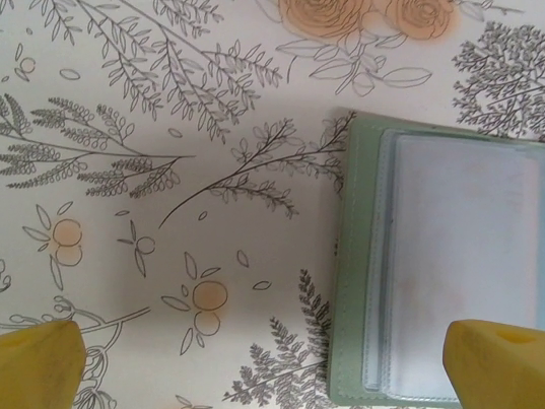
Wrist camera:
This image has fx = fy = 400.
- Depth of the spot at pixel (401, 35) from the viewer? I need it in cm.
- ~16.2 centimeters
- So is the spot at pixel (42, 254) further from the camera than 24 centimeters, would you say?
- no
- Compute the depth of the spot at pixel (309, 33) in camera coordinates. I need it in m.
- ~0.159 meters
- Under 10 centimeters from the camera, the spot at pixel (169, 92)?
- no
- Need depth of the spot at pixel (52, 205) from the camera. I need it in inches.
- ~5.8 inches
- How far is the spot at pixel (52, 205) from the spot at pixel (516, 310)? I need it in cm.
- ~17.7 centimeters
